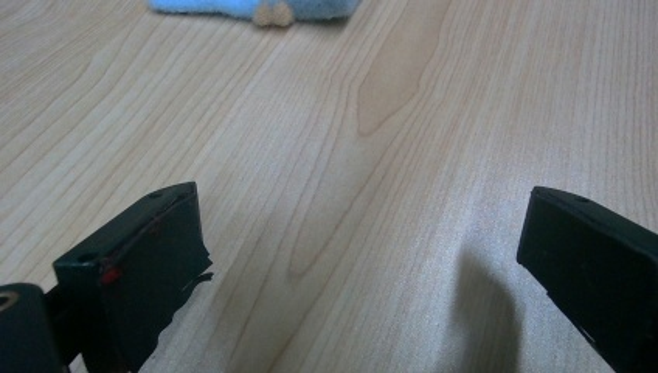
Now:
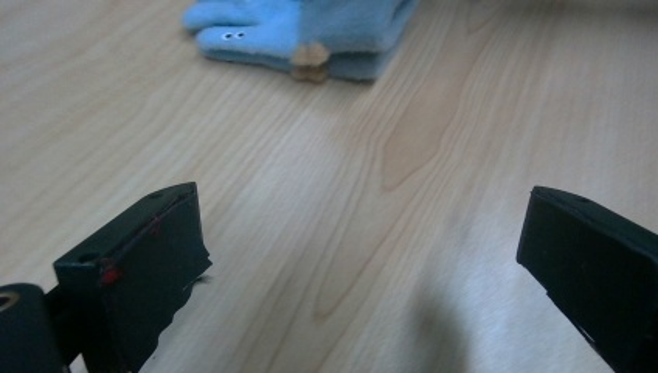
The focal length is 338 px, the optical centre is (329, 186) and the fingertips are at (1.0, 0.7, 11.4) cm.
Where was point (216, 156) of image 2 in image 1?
[172, 113]
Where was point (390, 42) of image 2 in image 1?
out of view
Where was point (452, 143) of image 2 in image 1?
[433, 81]
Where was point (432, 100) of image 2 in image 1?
[410, 35]
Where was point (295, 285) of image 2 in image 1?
[266, 244]
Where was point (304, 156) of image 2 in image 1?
[271, 106]
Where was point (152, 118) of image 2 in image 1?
[99, 79]
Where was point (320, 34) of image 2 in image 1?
out of view
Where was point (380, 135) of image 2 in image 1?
[354, 78]
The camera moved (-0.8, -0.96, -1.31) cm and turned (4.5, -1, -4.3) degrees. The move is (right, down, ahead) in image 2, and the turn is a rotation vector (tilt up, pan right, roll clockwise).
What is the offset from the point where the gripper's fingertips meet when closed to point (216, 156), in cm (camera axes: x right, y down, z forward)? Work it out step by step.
Same point in image 1: (172, 113)
Lens distortion: small
Without the rotation = (172, 113) rotated by (-4.5, 1, 4.3) degrees = (186, 130)
Parallax in x = 186 − 216 = -30 px
Pixels from centre = 186 − 329 = -143 px
Depth = (focal length × move right − pixels from centre × move ahead) ÷ parallax = (338 × (-0.8) − (-143) × (-1.31)) ÷ (-30) = (-270.4 − 187.33) ÷ (-30) = -457.73 ÷ (-30) = 15.3 cm
Right of the camera = (x − centre x) × depth ÷ focal length = (216 − 329) × 15.3 ÷ 338 = -5.1 cm
Down from the camera = (y − centre y) × depth ÷ focal length = (156 − 186) × 15.3 ÷ 338 = -1.4 cm
From the fingertips = (right, down, depth) − fingertips = (-5.1, -1.4, 15.3) − (1.0, 0.7, 11.4) = (-6.1, -2.1, 3.9) cm
Is that point where the fingertips would close? no
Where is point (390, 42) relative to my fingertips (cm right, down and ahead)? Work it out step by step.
Same point in image 1: out of view, so can't triangulate
Depth ≈ 16.0 cm
Right of the camera = (x − centre x) × depth ÷ focal length = (390 − 329) × 16.0 ÷ 338 = 2.9 cm
Down from the camera = (y − centre y) × depth ÷ focal length = (42 − 186) × 16.0 ÷ 338 = -6.8 cm
From the fingertips = (right, down, depth) − fingertips = (2.9, -6.8, 16.0) − (1.0, 0.7, 11.4) = (1.9, -7.5, 4.6) cm
Is that point where the fingertips would close? no
